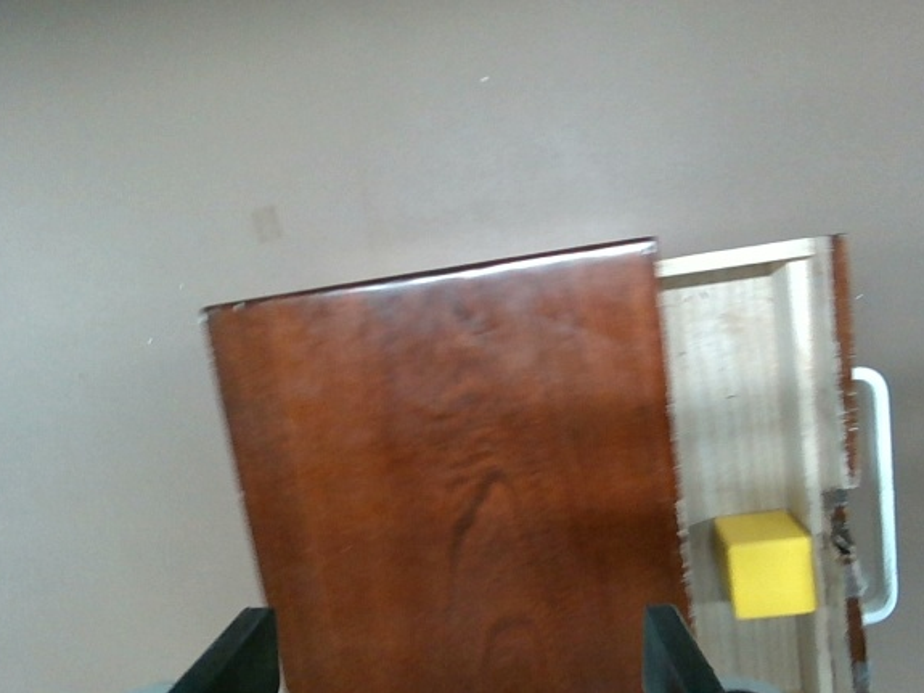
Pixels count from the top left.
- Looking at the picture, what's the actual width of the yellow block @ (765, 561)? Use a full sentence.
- To grasp the yellow block @ (765, 561), the gripper must open about 2.1 in.
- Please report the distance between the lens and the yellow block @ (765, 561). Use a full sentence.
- Relative to the camera, the yellow block @ (765, 561) sits at a depth of 14.7 in.
